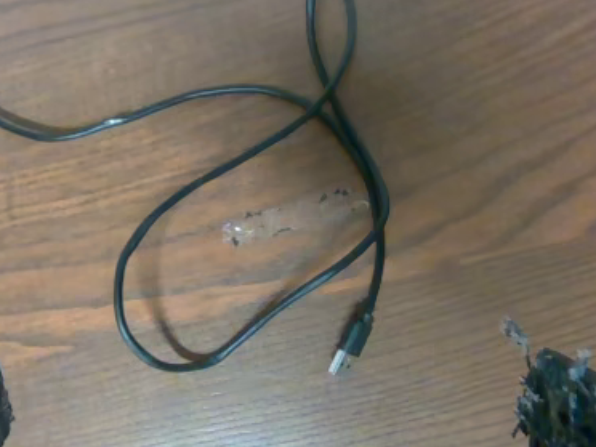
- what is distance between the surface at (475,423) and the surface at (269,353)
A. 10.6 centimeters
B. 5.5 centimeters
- A
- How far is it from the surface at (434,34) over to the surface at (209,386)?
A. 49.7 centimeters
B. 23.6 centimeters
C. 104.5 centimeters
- B
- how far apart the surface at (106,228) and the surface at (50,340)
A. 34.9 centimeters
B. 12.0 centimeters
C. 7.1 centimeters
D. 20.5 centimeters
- C
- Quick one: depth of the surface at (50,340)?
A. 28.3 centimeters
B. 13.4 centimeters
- A
